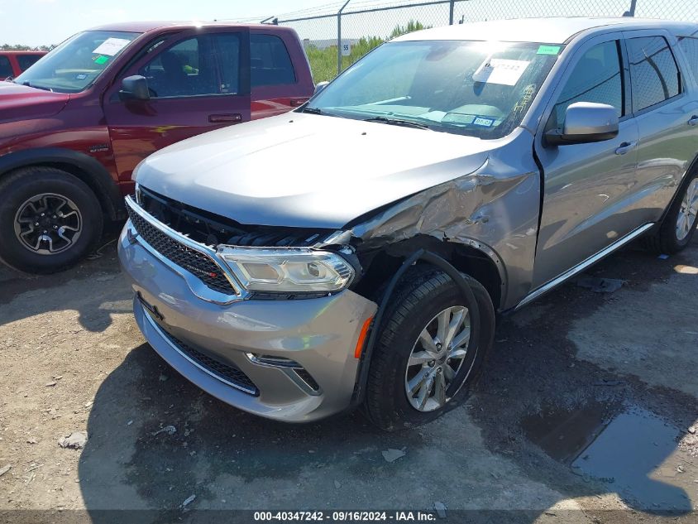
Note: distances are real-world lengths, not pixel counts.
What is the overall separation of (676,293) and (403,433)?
272cm

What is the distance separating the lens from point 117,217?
455 centimetres

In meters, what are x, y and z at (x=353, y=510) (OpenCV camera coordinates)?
(0.02, 0.98, 2.17)

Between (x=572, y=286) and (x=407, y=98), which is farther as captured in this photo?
(x=572, y=286)

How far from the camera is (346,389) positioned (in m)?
2.24

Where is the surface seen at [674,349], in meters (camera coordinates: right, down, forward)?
(1.97, 0.53, 3.33)

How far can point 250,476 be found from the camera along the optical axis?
2341mm

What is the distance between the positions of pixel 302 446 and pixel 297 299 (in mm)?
816

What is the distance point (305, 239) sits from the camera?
84.0 inches

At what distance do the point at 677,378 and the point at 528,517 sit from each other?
1.48 meters

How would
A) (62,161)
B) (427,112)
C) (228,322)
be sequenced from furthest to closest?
1. (62,161)
2. (427,112)
3. (228,322)

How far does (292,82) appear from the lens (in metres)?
5.52

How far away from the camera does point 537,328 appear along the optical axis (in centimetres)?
358

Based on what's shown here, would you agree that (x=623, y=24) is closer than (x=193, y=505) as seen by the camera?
No

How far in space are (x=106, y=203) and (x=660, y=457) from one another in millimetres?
4169

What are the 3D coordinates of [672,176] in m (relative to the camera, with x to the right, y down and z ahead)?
(2.45, -0.64, 4.17)

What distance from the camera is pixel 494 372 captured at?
3.09 m

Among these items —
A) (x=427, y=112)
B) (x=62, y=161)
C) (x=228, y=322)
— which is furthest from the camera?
(x=62, y=161)

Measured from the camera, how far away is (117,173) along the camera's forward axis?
177 inches

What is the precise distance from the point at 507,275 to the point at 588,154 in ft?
2.94

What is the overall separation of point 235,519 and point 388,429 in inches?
29.3

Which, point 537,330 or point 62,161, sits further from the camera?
point 62,161

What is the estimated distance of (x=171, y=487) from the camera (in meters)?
2.29
